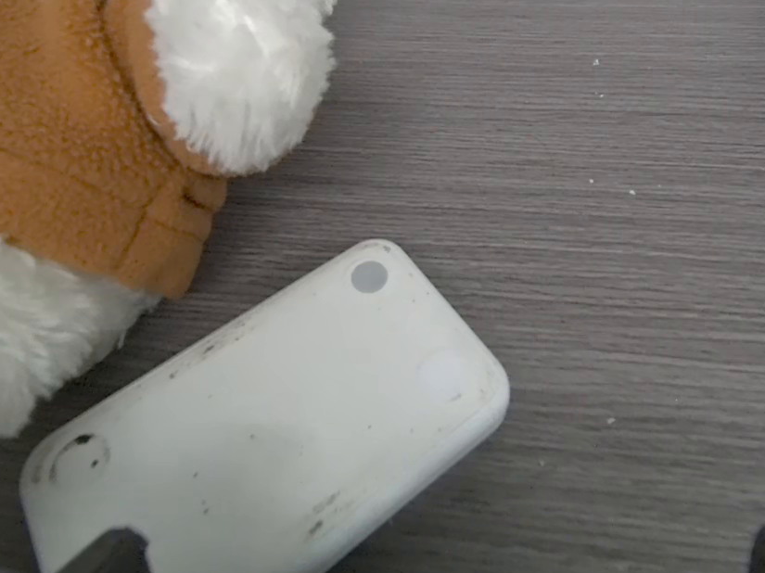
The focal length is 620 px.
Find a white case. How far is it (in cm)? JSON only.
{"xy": [270, 443], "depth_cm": 14.9}
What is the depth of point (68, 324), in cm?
13.8
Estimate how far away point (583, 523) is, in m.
0.157
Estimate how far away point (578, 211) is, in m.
0.222
